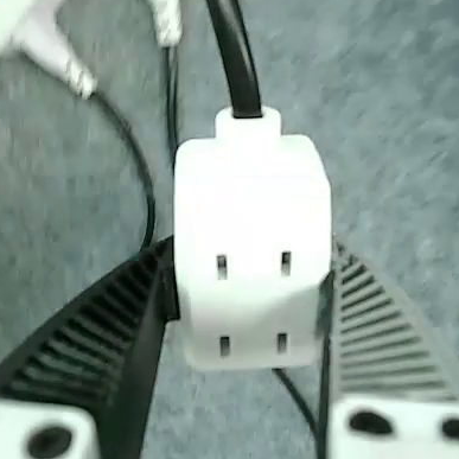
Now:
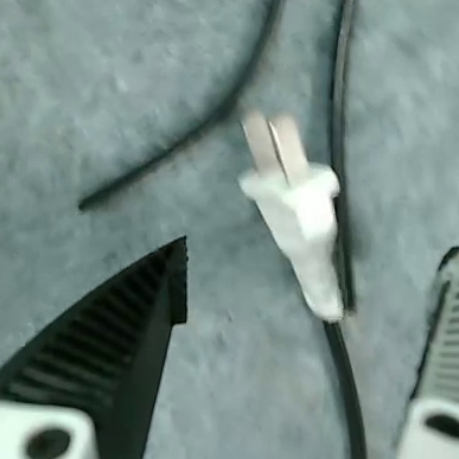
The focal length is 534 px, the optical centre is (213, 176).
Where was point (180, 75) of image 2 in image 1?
[122, 231]
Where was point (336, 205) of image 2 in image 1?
[221, 266]
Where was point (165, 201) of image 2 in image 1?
hidden
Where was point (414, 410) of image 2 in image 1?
on the gripper
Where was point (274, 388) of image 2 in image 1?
[239, 375]
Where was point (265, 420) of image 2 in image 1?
[243, 395]
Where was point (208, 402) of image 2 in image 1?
[211, 396]
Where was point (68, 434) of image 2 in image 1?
on the gripper
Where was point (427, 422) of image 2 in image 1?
on the gripper
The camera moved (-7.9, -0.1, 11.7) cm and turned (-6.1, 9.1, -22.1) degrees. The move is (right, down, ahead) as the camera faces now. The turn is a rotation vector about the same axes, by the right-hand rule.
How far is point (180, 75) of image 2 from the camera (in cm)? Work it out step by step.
Same point in image 1: (122, 231)
Lens distortion: small
Corrected for the turn = (122, 231) rotated by (6.1, -9.1, 22.1) degrees = (30, 120)
Disparity in x = 30 - 180 = -150 px
Pixels from centre = 30 - 213 = -183 px
Depth = (focal length · move right - pixels from centre · move ahead) / disparity = (534 · (-7.9) - (-183) · 11.7) / (-150) = (-4218.6 - (-2141.1)) / (-150) = -2077.5 / (-150) = 13.8 cm
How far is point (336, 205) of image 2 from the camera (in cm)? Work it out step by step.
Same point in image 1: (221, 266)
Lens distortion: small
Corrected for the turn = (221, 266) rotated by (6.1, -9.1, 22.1) degrees = (114, 191)
Disparity in x = 114 - 336 = -222 px
Pixels from centre = 114 - 213 = -99 px
Depth = (focal length · move right - pixels from centre · move ahead) / disparity = (534 · (-7.9) - (-99) · 11.7) / (-222) = (-4218.6 - (-1158.3)) / (-222) = -3060.3 / (-222) = 13.8 cm
